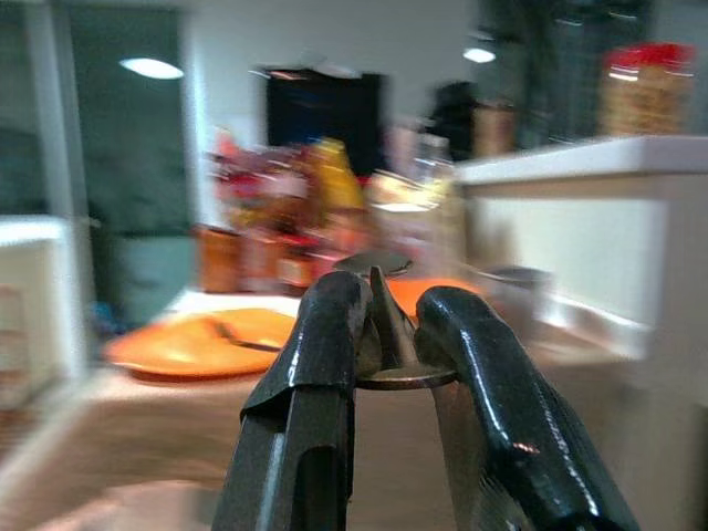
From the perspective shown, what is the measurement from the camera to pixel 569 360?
47.1 centimetres

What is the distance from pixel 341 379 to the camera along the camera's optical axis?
0.207 feet

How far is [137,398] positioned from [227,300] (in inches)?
15.82

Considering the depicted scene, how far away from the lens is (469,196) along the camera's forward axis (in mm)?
936

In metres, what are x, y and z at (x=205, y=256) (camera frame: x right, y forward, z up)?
(-0.277, 0.819, 0.016)

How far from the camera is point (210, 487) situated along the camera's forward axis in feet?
1.342

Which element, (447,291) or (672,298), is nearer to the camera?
(447,291)

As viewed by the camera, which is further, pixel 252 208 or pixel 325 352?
pixel 252 208

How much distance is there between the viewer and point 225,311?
0.643m

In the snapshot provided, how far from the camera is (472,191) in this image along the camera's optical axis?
36.20 inches

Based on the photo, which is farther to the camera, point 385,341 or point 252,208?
point 252,208

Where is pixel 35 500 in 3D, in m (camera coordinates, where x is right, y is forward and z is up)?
(-0.269, 0.376, -0.198)

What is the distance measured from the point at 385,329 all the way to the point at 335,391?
1.75 inches

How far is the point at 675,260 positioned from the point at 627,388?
0.465ft

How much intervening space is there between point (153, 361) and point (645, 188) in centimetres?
54.5

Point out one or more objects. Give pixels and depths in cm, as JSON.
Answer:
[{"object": "thin metal utensil", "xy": [388, 374], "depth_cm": 8.6}]

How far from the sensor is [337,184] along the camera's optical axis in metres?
0.853

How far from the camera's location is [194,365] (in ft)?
1.453
